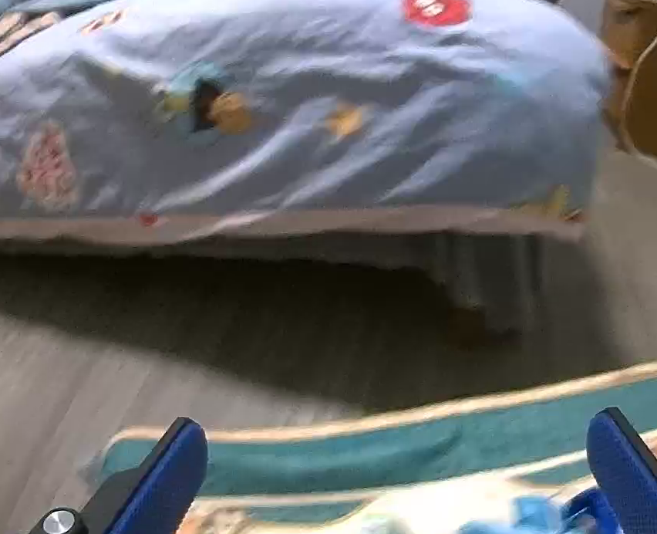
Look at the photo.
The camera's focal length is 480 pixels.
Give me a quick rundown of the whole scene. It's an indoor room with a bed draped in a light blue patterned cover, standing on a grey wood-look floor. A green and cream rug lies in the foreground with some blue items on it. Two blue-padded gripper fingers show at the lower edges, and something brown sits in the top right corner.
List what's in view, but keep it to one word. Bed, rug, floor, gripper.
Can you tell me which is farther away, pixel 502,253 or pixel 412,13? pixel 502,253
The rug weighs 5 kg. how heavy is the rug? The rug weighs 5 kg.
Along the viewing direction, how far away is the point at 654,86 (centimetres)? No need to be exact. 107
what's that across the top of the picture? It's a bed with a light blue patterned cover.
